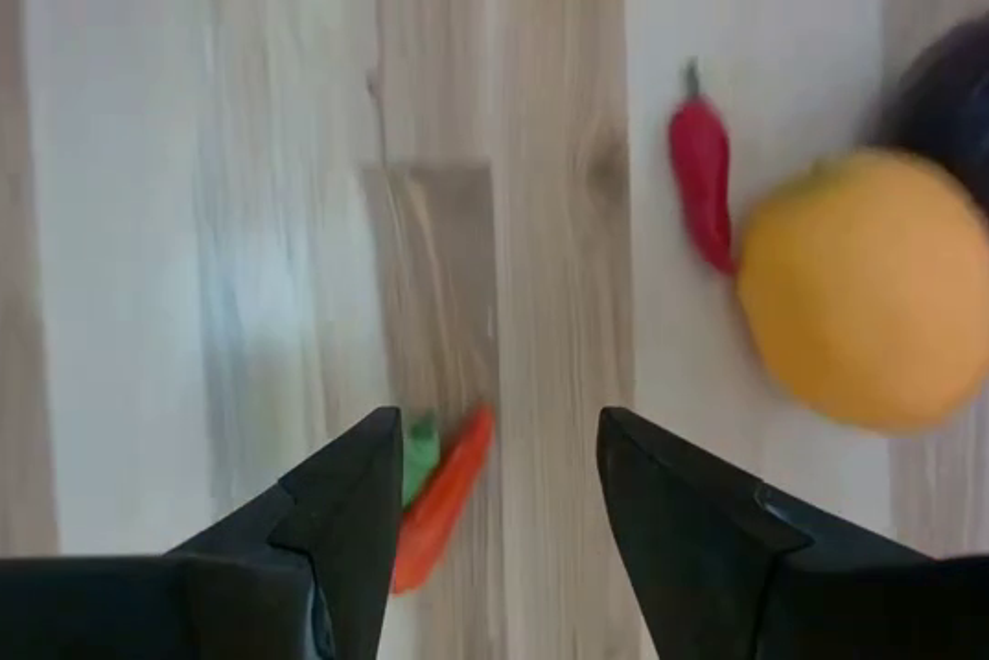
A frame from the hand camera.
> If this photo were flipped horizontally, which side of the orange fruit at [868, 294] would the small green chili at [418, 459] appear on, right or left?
Right.
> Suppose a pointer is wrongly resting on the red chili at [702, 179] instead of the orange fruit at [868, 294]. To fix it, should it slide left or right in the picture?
Right.
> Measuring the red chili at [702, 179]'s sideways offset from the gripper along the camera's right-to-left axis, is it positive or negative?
Negative.
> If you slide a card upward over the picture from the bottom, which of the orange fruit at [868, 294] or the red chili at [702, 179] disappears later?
The red chili.
